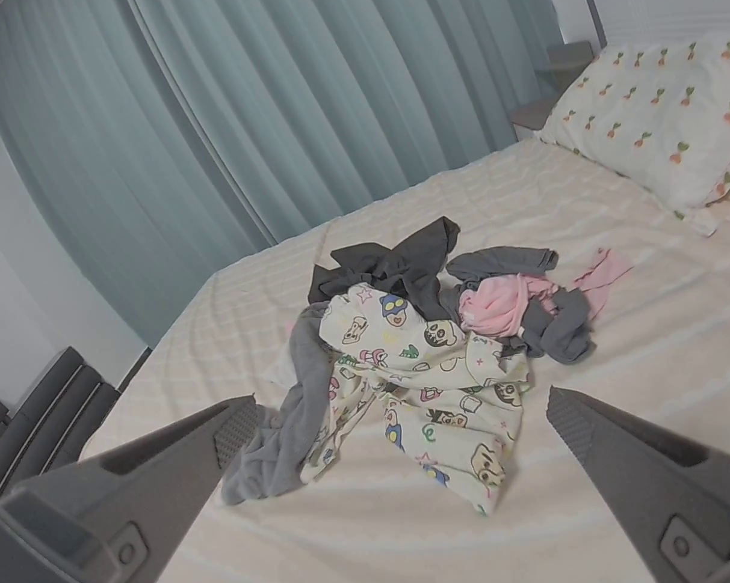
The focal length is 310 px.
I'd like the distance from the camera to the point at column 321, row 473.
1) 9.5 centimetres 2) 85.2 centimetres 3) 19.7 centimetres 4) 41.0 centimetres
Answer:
4)
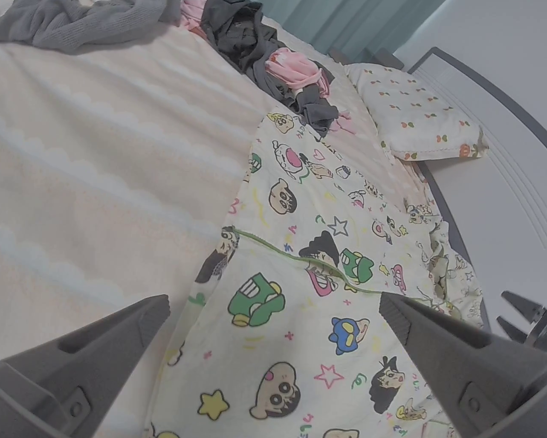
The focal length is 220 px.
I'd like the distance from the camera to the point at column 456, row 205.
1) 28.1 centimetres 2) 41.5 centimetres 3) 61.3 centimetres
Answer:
3)
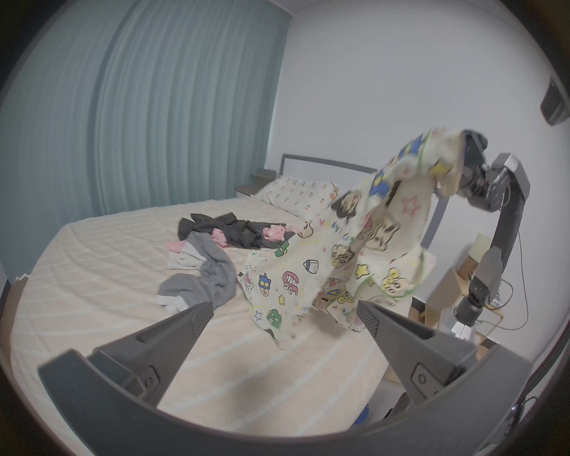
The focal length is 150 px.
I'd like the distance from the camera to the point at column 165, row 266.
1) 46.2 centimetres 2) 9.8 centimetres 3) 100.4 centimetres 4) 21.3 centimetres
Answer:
1)
